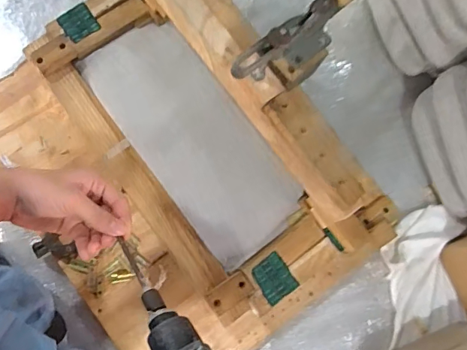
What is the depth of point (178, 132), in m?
0.600
